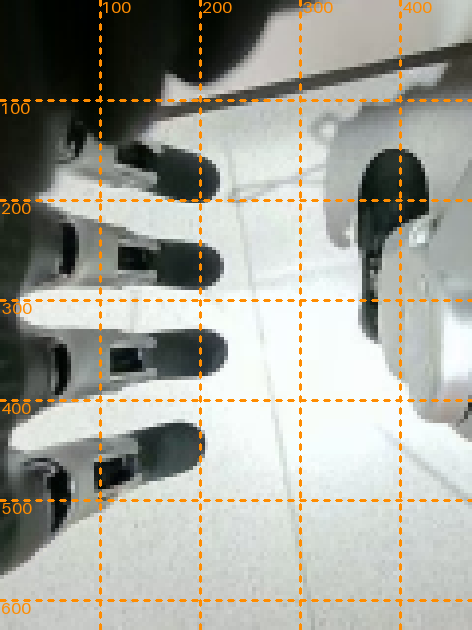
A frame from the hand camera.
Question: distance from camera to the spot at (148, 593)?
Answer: ~57.1 cm.

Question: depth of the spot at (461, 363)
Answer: ~23.3 cm.

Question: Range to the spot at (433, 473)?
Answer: ~52.2 cm.

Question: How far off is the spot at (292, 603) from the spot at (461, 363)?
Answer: ~40.0 cm.

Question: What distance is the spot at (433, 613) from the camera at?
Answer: ~52.8 cm.

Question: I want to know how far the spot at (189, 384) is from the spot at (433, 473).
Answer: ~23.5 cm.

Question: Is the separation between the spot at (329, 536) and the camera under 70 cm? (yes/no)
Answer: Yes.

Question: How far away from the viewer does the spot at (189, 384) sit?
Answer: ~55.5 cm.

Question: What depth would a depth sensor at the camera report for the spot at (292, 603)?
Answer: ~54.9 cm.

